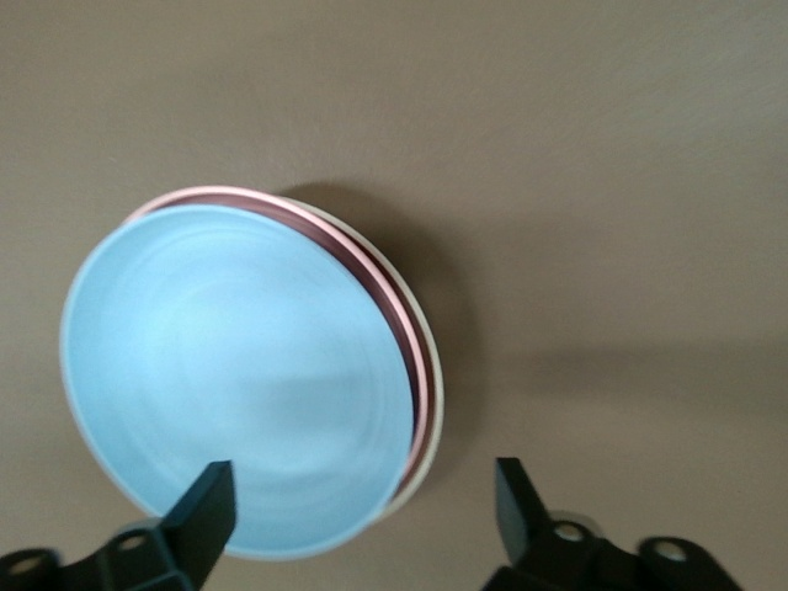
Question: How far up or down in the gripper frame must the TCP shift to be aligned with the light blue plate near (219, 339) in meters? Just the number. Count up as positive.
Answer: +0.026

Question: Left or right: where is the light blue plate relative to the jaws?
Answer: left

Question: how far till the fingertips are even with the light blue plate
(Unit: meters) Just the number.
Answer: 0.099

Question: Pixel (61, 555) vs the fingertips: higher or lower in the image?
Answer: lower

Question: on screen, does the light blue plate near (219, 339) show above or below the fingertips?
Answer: above

